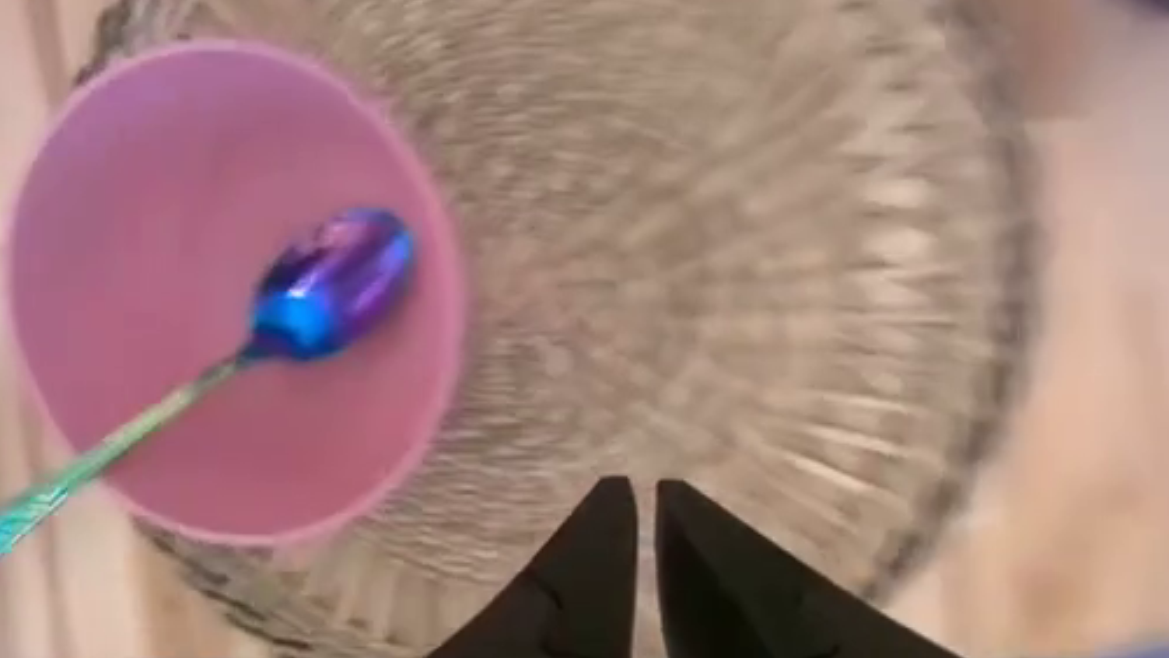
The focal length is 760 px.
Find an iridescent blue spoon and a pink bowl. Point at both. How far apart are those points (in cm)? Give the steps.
Iridescent blue spoon: at (330, 285), depth: about 26.0 cm
Pink bowl: at (215, 143), depth: about 25.3 cm
Difference across the image: about 6.0 cm
Depth difference = 26.0 - 25.3 = 0.7 cm
Straight-line distance = sqrt(difference across the image^2 + depth difference^2) = sqrt(6.0^2 + 0.7^2) = 6.0 cm
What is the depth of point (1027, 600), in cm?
27.5
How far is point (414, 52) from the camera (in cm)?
27.8
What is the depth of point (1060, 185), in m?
0.261
